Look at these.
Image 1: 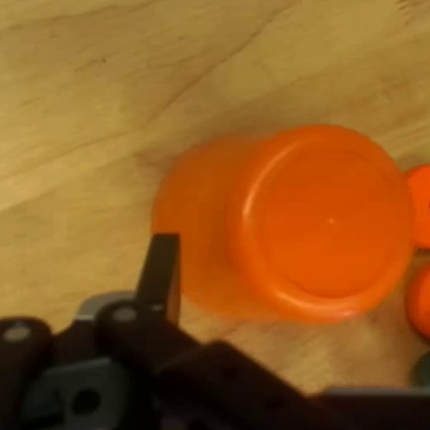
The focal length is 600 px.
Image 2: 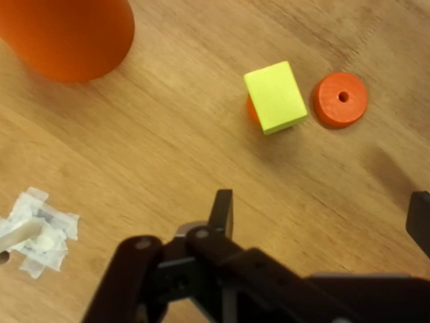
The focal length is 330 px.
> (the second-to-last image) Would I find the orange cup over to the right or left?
right
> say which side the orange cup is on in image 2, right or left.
left
